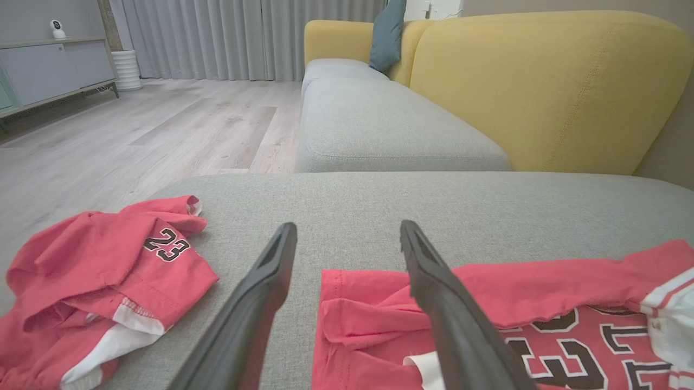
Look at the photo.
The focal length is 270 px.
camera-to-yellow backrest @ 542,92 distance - 0.64 metres.
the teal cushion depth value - 1.71 metres.
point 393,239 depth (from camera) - 0.30 metres.
